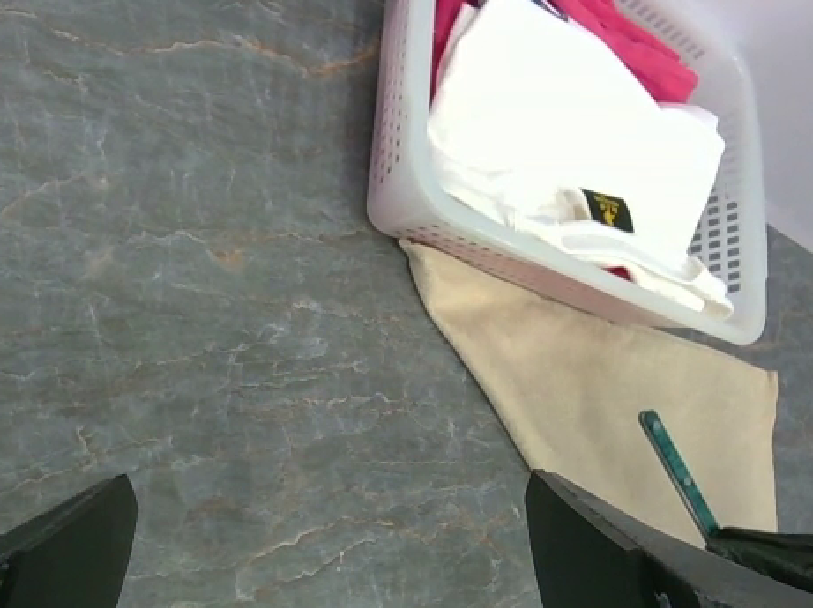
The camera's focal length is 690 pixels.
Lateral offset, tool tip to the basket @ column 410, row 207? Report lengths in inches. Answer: right: 1.8 in
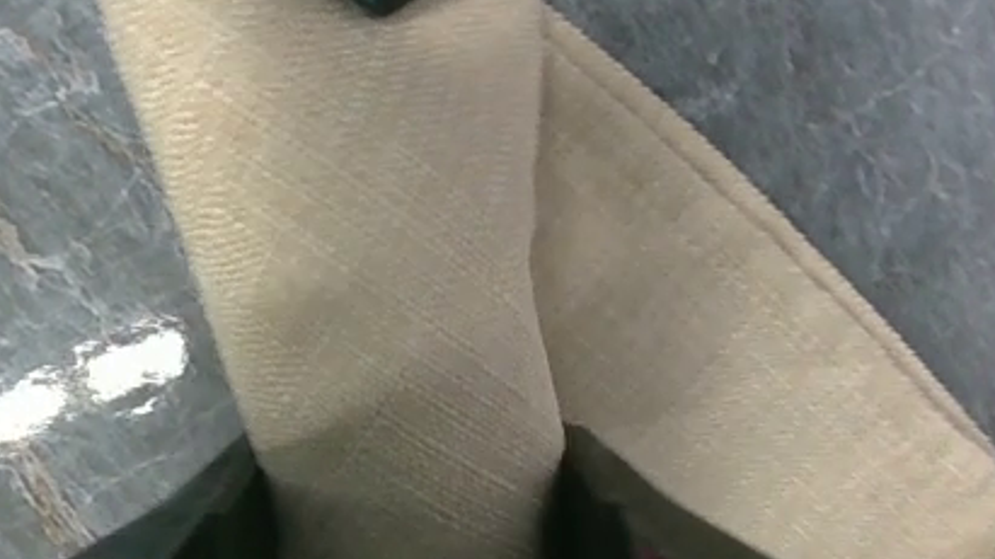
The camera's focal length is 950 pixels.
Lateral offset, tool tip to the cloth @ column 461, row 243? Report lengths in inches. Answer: right: 0.2 in
